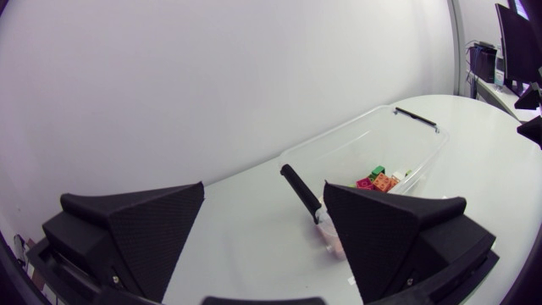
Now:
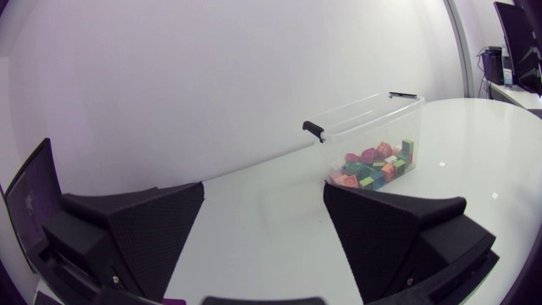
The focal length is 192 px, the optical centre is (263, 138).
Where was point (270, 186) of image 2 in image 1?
[238, 224]
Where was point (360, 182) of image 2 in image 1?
hidden
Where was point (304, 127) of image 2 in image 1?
[282, 172]
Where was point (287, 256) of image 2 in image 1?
out of view
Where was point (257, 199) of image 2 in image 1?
[224, 244]
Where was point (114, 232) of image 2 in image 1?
on the gripper
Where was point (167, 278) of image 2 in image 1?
on the gripper
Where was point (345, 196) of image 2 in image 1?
on the gripper
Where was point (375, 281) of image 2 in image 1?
on the gripper
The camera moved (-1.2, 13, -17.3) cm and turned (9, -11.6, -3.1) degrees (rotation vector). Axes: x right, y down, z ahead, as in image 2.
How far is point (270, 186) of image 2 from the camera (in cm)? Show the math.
Match in image 1: (238, 224)
Lens distortion: too large to triangulate
Depth ≈ 58.2 cm
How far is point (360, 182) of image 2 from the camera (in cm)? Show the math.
Match in image 1: hidden, so can't triangulate
Depth ≈ 36.5 cm
